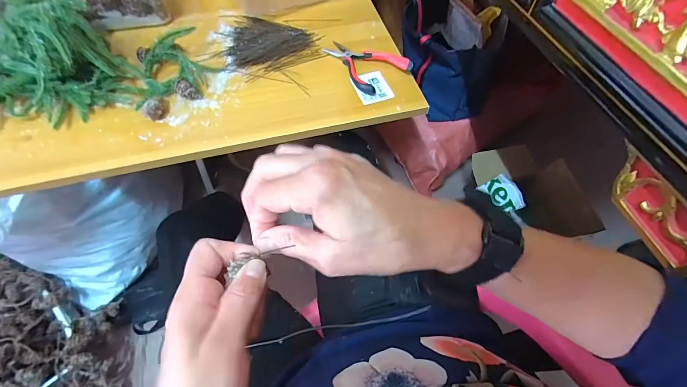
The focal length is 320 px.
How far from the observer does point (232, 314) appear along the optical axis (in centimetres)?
18.3

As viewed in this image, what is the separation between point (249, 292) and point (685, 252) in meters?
0.348

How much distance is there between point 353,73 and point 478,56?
12.85 inches

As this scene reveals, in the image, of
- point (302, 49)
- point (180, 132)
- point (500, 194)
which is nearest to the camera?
point (180, 132)

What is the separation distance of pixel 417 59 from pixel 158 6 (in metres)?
0.524

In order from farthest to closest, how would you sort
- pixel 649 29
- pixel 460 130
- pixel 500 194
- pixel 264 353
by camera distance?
pixel 460 130, pixel 500 194, pixel 264 353, pixel 649 29

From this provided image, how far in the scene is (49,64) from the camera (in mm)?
412

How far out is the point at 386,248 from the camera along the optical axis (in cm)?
18.2

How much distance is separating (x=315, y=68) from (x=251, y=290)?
15.43 inches

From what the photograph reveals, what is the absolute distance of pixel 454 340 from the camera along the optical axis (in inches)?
12.87

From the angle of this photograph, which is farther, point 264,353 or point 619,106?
point 264,353

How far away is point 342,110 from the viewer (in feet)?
1.524

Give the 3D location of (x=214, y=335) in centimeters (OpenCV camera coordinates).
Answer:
(-6.9, 7.6, 17.3)

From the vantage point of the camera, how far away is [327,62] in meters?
0.504

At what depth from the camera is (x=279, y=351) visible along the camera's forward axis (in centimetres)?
39.2

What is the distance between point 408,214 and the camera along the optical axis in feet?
0.608

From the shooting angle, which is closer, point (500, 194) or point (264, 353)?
point (264, 353)

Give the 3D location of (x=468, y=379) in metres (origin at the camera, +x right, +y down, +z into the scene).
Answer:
(0.106, 0.157, 0.274)

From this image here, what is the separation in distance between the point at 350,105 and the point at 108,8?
41.6 centimetres

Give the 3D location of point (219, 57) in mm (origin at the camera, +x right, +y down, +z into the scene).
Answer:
(-194, -213, 508)

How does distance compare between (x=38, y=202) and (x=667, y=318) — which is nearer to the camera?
(x=667, y=318)

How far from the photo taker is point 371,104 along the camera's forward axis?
470mm

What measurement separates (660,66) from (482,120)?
0.637m
